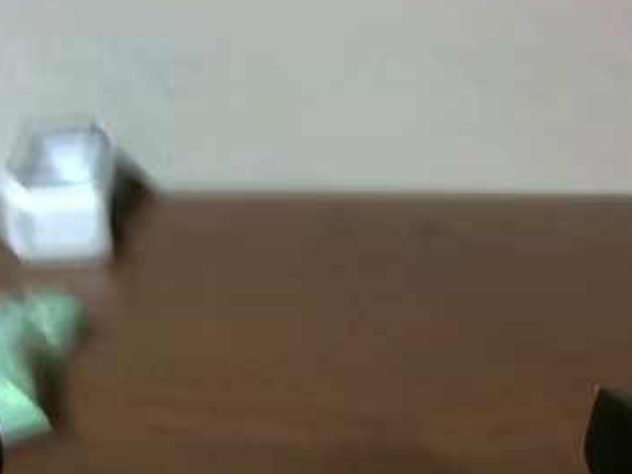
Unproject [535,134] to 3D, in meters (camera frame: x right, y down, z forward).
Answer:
(0.222, -0.104, 0.598)

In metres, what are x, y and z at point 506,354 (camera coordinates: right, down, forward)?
(0.126, 0.078, 0.390)

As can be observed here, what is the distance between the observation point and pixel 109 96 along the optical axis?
0.584m

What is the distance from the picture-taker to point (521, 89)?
57.7cm

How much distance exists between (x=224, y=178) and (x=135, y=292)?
0.204 meters

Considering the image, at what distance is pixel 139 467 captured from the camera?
0.303 meters

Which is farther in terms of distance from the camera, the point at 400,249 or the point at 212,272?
the point at 400,249

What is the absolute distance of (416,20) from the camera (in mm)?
548

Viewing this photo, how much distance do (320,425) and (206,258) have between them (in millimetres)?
216

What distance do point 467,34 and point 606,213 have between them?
0.733 feet

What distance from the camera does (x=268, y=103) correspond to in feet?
1.921

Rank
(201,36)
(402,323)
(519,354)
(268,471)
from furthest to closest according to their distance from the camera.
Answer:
1. (201,36)
2. (402,323)
3. (519,354)
4. (268,471)

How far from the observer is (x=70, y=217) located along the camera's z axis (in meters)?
0.477

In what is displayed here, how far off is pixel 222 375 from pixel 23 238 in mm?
241

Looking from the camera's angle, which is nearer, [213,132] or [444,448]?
[444,448]

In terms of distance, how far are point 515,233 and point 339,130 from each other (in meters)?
0.200

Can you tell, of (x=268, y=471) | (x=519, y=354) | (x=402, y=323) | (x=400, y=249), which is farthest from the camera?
(x=400, y=249)

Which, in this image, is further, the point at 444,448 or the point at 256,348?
the point at 256,348

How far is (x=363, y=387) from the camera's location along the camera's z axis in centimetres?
36.0

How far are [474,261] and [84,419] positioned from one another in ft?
1.083

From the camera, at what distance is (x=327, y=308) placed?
43.7cm

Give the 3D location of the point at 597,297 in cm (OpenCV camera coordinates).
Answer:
(21.5, 4.6, 45.2)

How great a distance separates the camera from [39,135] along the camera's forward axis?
0.530 m
